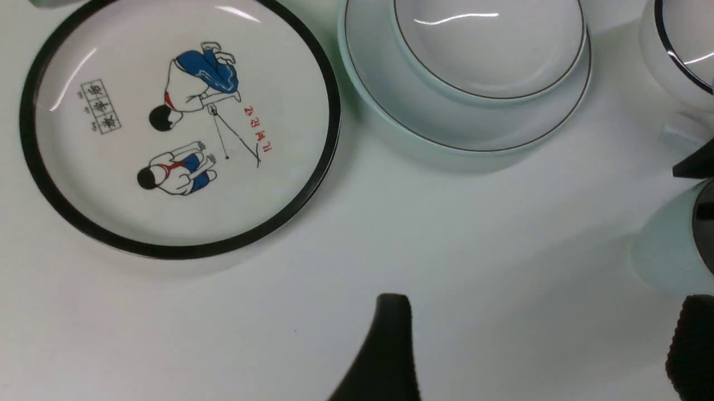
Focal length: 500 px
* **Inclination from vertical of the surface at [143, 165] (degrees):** 89
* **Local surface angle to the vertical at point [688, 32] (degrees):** 70
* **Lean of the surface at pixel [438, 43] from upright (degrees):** 73
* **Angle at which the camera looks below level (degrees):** 73
